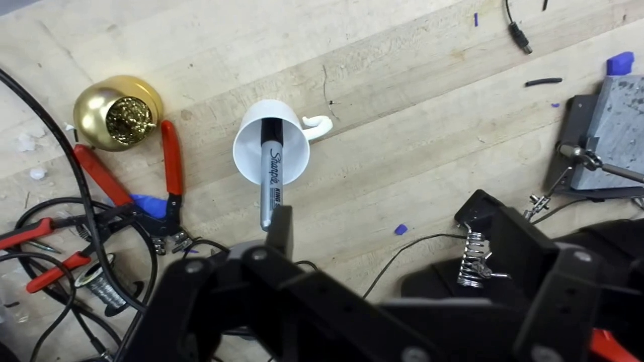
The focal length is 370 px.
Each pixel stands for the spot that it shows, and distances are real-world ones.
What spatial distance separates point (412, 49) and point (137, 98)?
290 mm

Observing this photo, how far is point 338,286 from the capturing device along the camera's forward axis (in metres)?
0.093

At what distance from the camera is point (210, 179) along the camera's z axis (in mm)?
444

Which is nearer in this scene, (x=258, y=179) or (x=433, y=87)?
(x=258, y=179)

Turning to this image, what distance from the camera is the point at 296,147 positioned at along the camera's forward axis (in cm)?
37.2

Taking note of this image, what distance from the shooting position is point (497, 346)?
8.3 centimetres

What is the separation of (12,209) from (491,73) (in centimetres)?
57.9

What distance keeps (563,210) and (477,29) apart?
30.6cm

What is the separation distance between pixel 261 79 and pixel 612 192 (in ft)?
1.609

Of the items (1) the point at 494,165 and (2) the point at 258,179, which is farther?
(1) the point at 494,165

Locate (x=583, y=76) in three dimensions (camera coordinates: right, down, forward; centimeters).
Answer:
(32.0, -13.0, 45.6)

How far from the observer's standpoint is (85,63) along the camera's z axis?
0.370m

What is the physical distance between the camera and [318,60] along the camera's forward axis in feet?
1.319

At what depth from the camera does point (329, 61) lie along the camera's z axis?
15.92 inches

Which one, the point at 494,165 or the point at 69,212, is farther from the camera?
the point at 494,165

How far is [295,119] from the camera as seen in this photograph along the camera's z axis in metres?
0.365

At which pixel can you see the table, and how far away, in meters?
(412, 146), 0.464 meters

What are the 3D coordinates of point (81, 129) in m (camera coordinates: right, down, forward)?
(-0.221, -0.048, 0.337)
